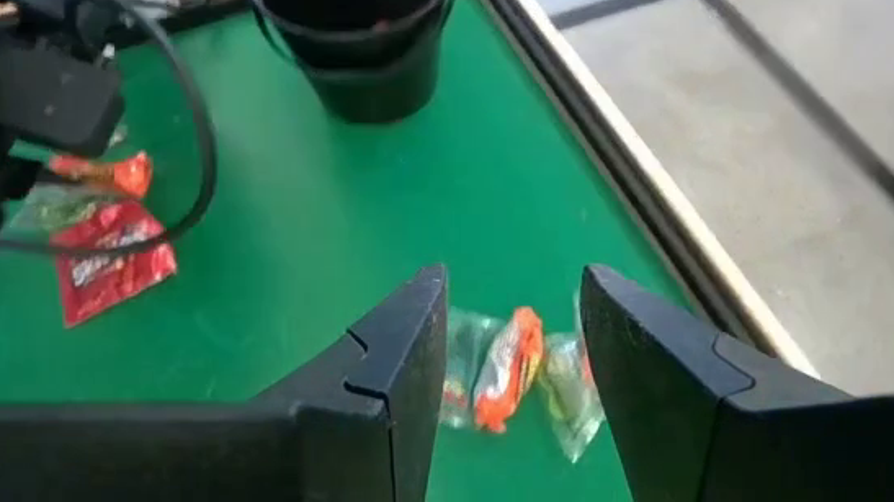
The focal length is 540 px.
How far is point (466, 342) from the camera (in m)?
0.36
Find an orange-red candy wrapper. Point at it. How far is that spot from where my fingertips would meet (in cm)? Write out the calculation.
Where the fingertips would meet: pixel (530, 296), depth ~ 10.9 cm
Orange-red candy wrapper: pixel (123, 177), depth ~ 41.0 cm
Forward = object depth - fingertip depth = 41.0 - 10.9 = 30.1 cm
Right of the fingertips ~ -28.6 cm
Down from the fingertips ~ -4.0 cm
Total distance = sqrt(forward**2 + right**2 + down**2) = sqrt(30.1**2 + (-28.6)**2 + (-4.0)**2) = 41.7 cm
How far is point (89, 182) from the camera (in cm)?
40.8
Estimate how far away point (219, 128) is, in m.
0.46
